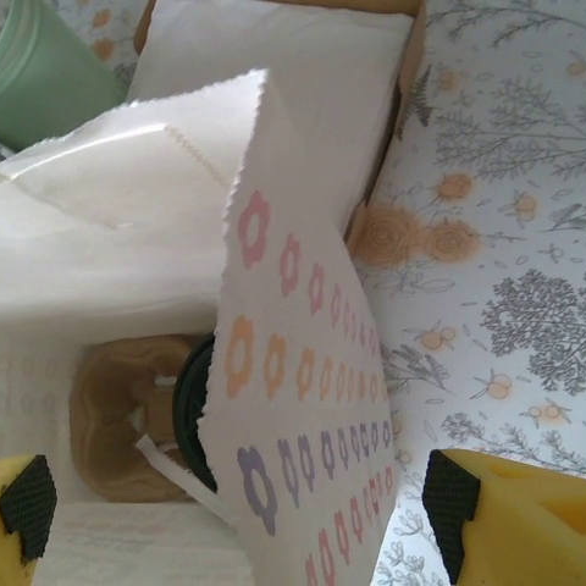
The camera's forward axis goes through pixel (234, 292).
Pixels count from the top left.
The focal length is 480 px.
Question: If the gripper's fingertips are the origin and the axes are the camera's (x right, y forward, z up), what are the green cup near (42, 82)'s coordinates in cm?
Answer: [-12.9, 22.0, 17.5]

